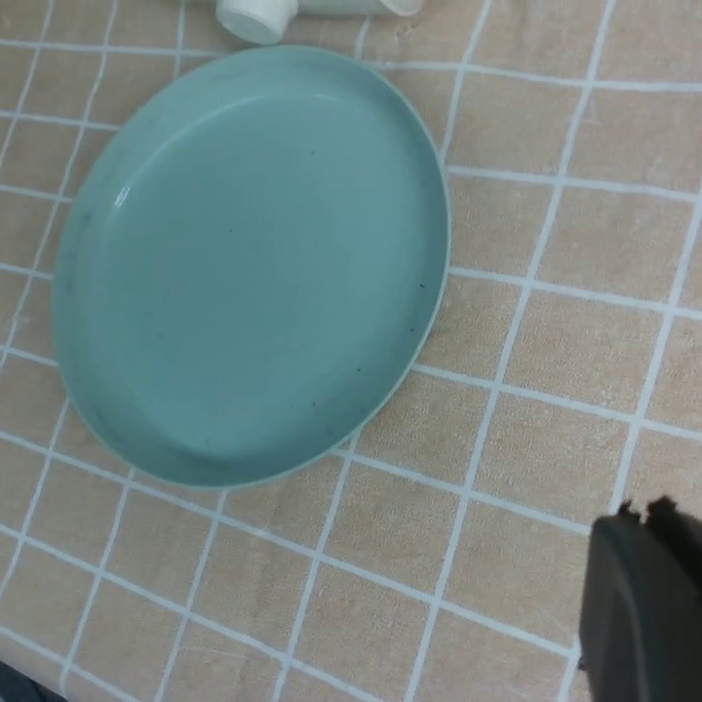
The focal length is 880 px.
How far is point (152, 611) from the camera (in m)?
0.367
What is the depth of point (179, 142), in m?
0.408
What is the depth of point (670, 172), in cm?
30.9
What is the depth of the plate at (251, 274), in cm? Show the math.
Actual span ≈ 18.9 cm
Edges: (147, 473), (353, 61)
Apparent span = sqrt((353 - 147)^2 + (473 - 61)^2) = 461 px
Distance from the camera = focal length * actual span / apparent span = 880 * 18.9 / 461 = 36.1 cm
